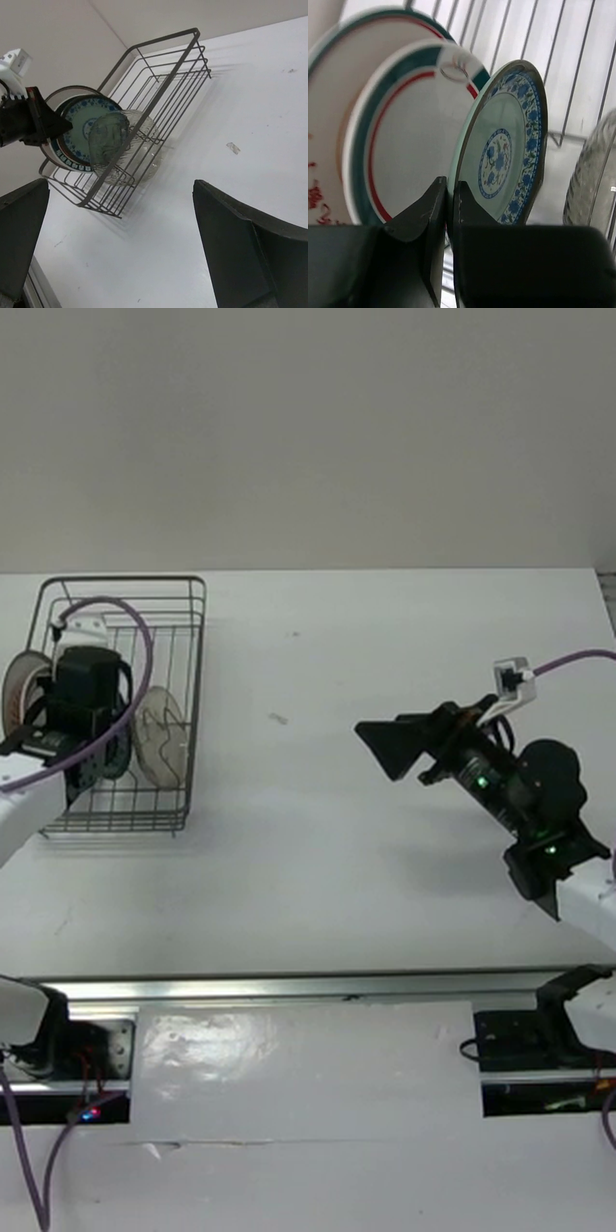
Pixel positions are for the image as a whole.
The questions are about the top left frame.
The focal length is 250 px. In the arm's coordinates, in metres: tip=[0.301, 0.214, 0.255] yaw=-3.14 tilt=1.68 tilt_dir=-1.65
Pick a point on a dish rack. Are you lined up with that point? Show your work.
Dish rack: at (169, 78)
Spot straight below the gripper: (260, 297)
Error right in the picture ≈ 0.003 m
Error up in the picture ≈ 0.324 m
Picture right, in the arm's axes = (cos(yaw), sin(yaw)) = (cos(-3.14), sin(-3.14)) = (-1.000, -0.002)
Picture up, in the arm's axes = (-sin(yaw), cos(yaw)) = (0.002, -1.000)
Move = error right × picture right + error up × picture up = 0.003 × (-1.000, -0.002) + 0.324 × (0.002, -1.000) = (-0.002, -0.324) m
New position = tip + move = (0.301, 0.214) + (-0.002, -0.324) = (0.299, -0.110) m
Distance to move = √((-0.002)² + (-0.324)²) = 0.324 m
Lined up (within 0.02 m)? 0.324 ≥ 0.02, so no
